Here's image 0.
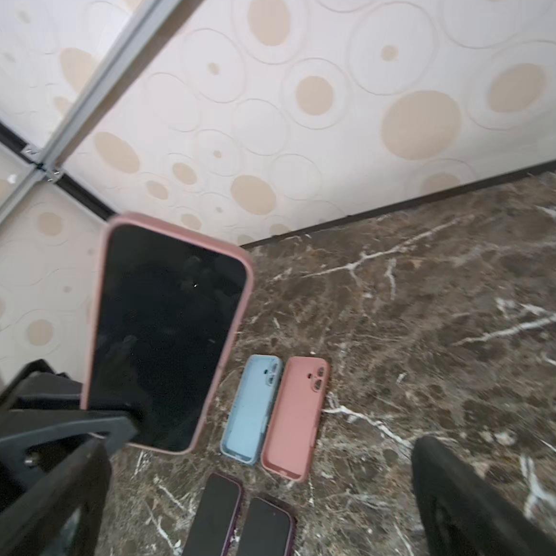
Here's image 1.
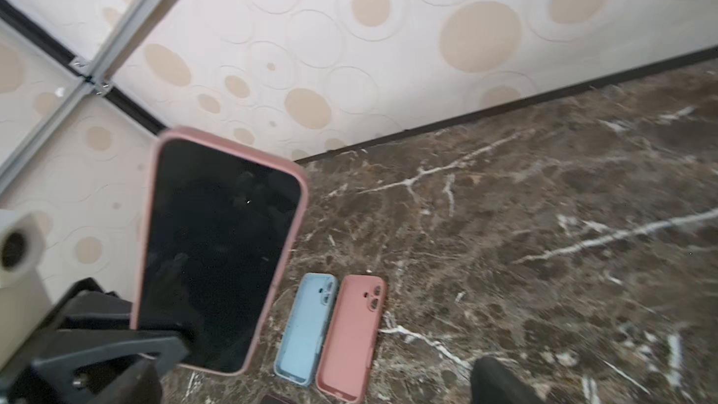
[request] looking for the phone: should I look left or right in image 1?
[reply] left
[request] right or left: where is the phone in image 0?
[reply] left
